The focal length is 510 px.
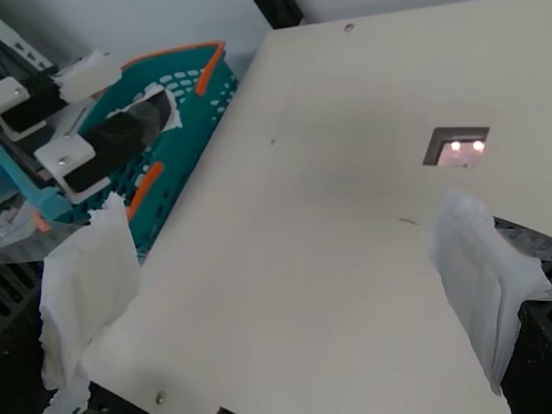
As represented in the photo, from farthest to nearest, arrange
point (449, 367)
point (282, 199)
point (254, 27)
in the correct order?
point (254, 27) → point (282, 199) → point (449, 367)

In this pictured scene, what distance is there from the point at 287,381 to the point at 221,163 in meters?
0.350

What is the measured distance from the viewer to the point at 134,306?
0.688 m

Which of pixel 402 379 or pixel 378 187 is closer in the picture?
pixel 402 379

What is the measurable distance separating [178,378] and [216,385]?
6.1 cm

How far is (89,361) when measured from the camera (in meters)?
0.684

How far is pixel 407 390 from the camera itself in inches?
16.79

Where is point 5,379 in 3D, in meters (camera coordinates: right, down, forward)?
(-0.041, 0.027, 0.079)

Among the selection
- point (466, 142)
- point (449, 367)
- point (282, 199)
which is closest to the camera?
point (449, 367)

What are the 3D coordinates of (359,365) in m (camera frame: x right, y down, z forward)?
(0.079, 0.149, 0.463)

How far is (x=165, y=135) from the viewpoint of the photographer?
730mm

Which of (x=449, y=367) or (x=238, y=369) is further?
(x=238, y=369)

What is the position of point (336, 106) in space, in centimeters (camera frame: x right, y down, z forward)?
(8.0, -13.2, 66.7)

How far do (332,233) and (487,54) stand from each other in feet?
0.889

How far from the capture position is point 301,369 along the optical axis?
496 mm

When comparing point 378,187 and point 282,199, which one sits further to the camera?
point 282,199

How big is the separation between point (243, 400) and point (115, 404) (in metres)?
0.194

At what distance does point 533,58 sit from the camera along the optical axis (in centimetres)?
53.1

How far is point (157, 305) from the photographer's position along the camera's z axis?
66.3cm

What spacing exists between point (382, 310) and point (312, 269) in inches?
4.01

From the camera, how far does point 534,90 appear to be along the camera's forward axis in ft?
1.672

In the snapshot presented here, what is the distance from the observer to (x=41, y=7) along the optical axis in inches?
47.52

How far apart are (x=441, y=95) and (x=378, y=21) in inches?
7.55
